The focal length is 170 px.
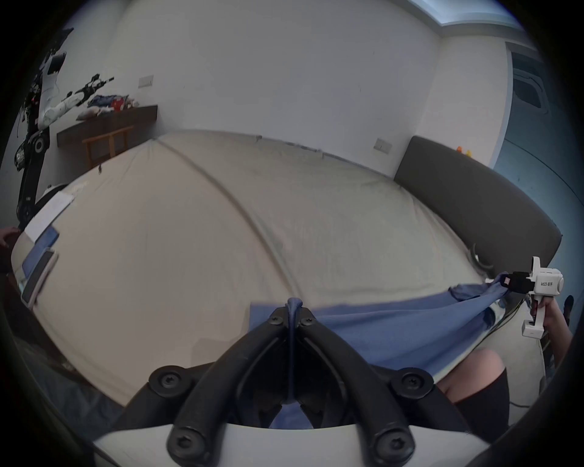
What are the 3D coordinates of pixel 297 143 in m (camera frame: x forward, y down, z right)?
(1.281, -0.733, 0.045)

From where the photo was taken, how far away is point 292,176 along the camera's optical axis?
0.65 meters

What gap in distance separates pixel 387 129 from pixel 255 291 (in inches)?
64.69

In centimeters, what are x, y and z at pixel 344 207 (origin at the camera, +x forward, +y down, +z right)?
(54.6, -8.8, 17.1)

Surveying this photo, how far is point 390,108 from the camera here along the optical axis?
1066 millimetres

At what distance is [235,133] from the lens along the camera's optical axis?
117.7cm

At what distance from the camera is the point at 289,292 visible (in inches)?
9.88

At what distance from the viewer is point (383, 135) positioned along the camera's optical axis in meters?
1.23

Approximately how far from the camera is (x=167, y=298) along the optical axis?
18.9 centimetres

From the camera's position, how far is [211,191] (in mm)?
420

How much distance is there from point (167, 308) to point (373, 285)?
34.9cm

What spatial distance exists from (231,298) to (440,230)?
101.9cm

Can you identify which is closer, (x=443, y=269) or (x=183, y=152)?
(x=443, y=269)

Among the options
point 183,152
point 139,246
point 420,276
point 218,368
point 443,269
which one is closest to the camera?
point 218,368

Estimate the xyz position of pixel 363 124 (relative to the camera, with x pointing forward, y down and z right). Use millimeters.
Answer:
(1176, -916, 596)

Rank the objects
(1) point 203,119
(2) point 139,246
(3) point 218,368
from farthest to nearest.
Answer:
(1) point 203,119 > (2) point 139,246 > (3) point 218,368

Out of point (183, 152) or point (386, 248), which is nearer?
point (386, 248)

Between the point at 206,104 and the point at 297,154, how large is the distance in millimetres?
870

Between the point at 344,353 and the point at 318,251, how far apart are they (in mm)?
282

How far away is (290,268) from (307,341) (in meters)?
0.21

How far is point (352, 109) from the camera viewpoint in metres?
1.10

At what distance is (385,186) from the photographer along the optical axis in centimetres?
101.9

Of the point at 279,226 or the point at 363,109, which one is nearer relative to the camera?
the point at 279,226
